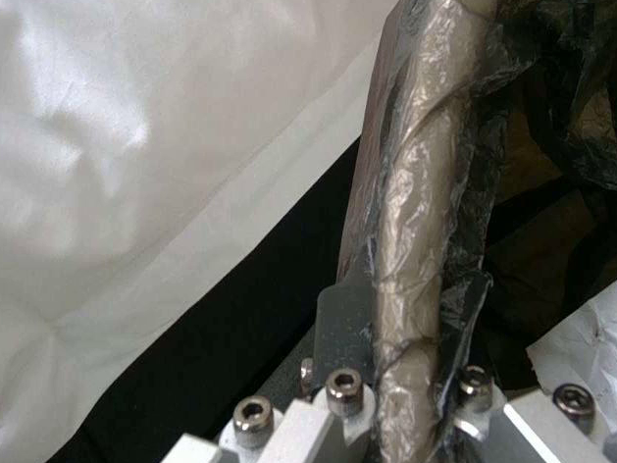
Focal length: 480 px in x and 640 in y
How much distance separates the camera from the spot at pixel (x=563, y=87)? Around 19.2 centimetres
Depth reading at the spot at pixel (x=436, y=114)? Around 11.0 centimetres
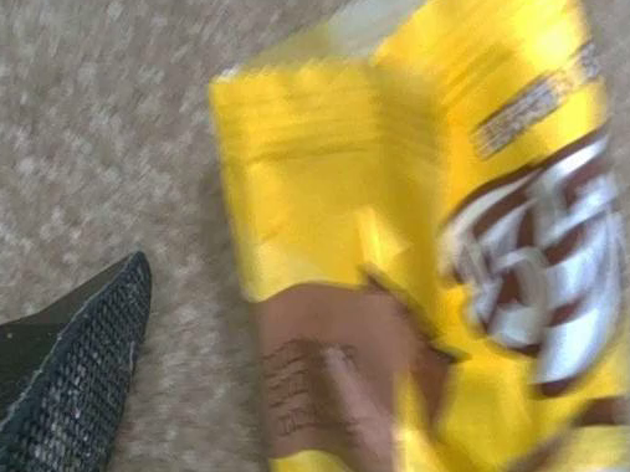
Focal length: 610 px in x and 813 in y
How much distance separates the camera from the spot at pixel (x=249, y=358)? Around 13.2 centimetres
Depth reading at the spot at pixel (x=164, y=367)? Around 12.4 centimetres
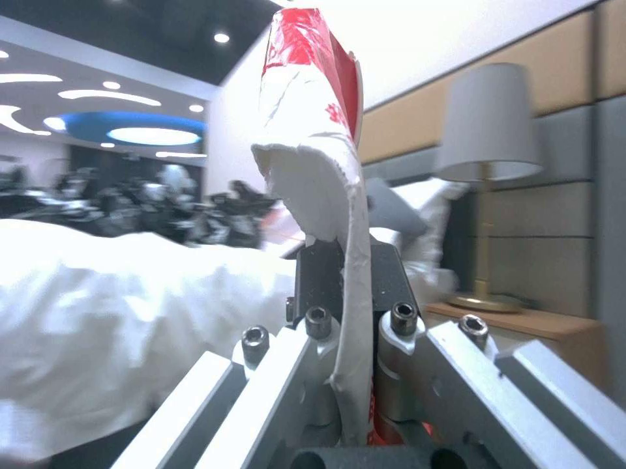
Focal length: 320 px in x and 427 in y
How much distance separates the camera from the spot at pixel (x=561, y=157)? Around 98.6 centimetres
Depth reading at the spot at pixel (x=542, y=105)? Around 102.0 centimetres
